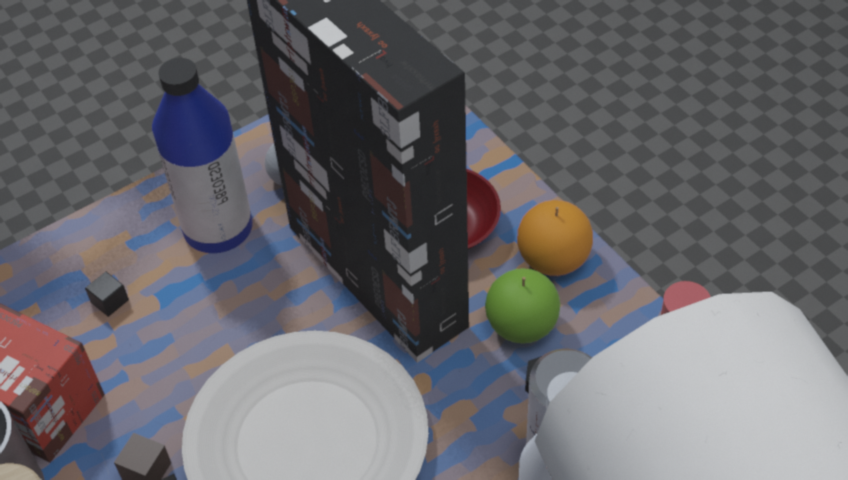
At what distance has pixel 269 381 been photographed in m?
1.053

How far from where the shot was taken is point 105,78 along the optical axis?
225.7 cm

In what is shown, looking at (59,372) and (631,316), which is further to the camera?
(631,316)

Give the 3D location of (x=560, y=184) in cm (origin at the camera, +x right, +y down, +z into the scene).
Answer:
(22.0, -8.9, 206.6)

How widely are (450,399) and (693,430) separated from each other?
67.6cm

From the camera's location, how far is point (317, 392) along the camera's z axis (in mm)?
1049

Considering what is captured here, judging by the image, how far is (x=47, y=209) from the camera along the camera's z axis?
2.073m

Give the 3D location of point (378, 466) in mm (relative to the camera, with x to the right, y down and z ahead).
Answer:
(-35, 177, 1001)

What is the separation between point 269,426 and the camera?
103.0cm

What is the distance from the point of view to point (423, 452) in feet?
3.269

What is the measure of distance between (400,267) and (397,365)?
10.5 centimetres

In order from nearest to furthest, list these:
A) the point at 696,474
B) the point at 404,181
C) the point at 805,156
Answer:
the point at 696,474 < the point at 404,181 < the point at 805,156

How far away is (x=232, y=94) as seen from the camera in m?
2.220

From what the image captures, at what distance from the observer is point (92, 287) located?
3.605ft

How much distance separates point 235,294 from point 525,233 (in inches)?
10.14

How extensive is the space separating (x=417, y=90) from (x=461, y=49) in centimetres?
144.8

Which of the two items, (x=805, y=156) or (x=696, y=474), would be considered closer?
(x=696, y=474)
